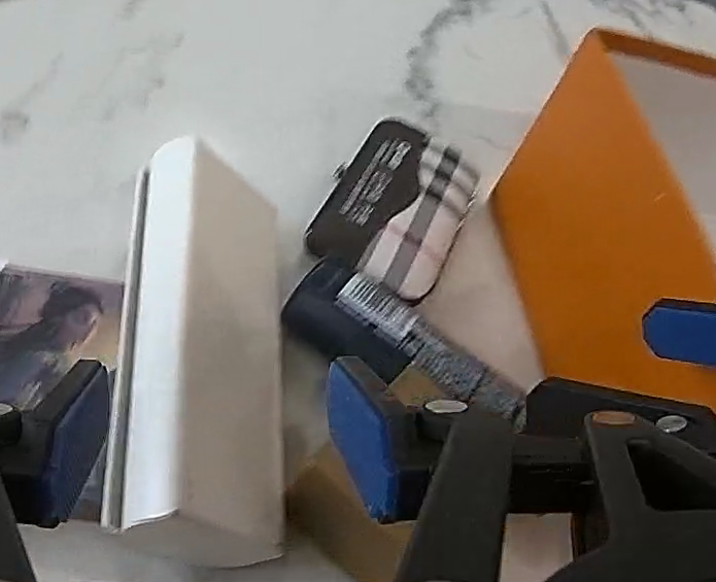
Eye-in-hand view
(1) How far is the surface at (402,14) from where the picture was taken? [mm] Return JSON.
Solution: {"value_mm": 488}
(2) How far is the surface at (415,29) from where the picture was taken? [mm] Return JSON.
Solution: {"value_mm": 484}
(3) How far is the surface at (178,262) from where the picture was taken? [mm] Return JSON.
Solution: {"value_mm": 262}
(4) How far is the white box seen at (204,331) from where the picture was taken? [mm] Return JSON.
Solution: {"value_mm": 256}
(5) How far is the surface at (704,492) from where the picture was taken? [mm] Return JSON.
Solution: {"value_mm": 86}
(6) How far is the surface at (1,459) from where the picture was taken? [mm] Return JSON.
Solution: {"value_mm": 97}
